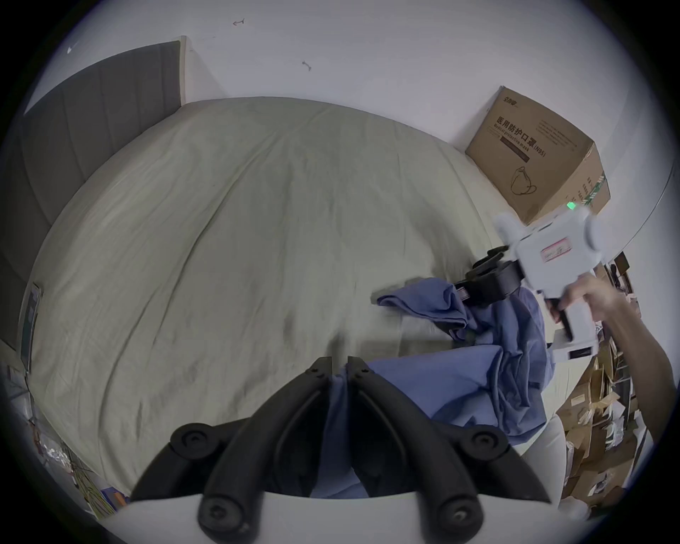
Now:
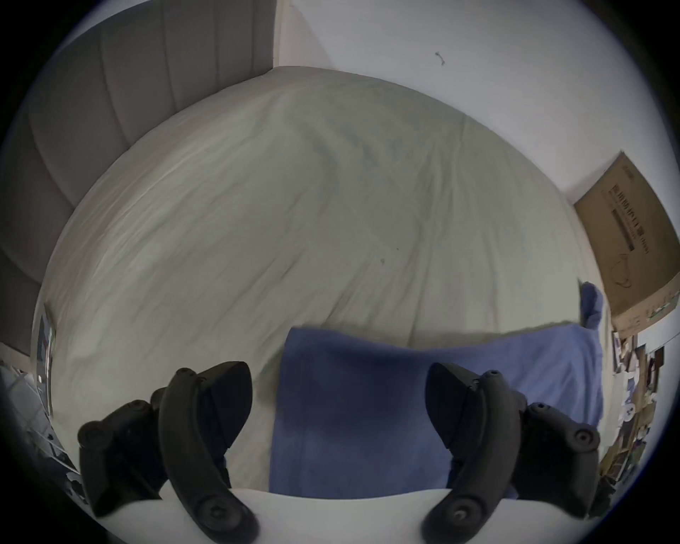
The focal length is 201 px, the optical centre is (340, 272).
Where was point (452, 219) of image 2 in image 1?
[267, 161]
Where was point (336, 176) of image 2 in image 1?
[200, 161]
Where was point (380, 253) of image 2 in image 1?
[213, 183]
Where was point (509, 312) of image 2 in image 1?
[307, 192]
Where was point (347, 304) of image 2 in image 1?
[193, 203]
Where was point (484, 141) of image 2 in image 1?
[339, 117]
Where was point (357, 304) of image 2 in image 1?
[197, 202]
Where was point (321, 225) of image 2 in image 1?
[188, 181]
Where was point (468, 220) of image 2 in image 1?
[281, 159]
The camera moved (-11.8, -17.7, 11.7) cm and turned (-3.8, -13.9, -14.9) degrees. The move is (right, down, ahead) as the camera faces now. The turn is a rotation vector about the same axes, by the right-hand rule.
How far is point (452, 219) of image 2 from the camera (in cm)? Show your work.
Match in image 1: (267, 161)
Lens distortion: too large to triangulate
Estimated depth ≈ 19.1 cm
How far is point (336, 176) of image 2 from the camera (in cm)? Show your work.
Match in image 1: (200, 161)
Lens distortion: too large to triangulate
Estimated depth ≈ 18.9 cm
